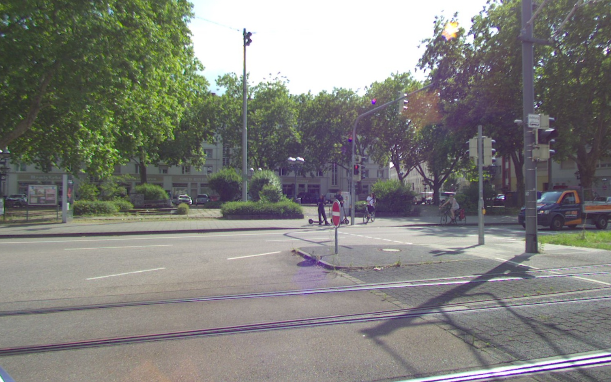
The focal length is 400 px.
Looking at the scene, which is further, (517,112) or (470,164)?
(470,164)

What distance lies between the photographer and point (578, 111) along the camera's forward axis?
28.8 meters

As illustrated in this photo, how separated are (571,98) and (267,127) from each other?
107 ft

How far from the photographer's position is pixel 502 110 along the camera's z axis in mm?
31686

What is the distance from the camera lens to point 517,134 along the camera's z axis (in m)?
31.9

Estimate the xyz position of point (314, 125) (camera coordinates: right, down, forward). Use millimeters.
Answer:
(1445, -10545, 66511)

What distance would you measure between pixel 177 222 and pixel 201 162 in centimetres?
3893

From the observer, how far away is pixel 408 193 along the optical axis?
2748 centimetres

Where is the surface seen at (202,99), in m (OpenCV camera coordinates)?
(-14.56, -12.73, 57.66)

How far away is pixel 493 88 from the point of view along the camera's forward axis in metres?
33.0

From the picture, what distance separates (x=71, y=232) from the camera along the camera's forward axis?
1844 cm

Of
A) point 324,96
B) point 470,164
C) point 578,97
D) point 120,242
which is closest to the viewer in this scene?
point 120,242

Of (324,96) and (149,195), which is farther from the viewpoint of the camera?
(324,96)

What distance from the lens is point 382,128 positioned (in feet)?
193

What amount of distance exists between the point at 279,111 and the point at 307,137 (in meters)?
8.41

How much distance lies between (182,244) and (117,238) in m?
5.06

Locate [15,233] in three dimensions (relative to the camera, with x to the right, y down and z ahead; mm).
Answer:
(-12499, 1766, 18000)

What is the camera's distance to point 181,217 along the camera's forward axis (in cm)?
2801

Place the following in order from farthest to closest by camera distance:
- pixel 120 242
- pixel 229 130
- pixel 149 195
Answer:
1. pixel 229 130
2. pixel 149 195
3. pixel 120 242

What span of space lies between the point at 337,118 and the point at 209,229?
40.2 metres

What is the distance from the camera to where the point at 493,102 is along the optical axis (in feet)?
109

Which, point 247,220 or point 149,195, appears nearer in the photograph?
point 247,220

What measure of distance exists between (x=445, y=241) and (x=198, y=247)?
317 inches
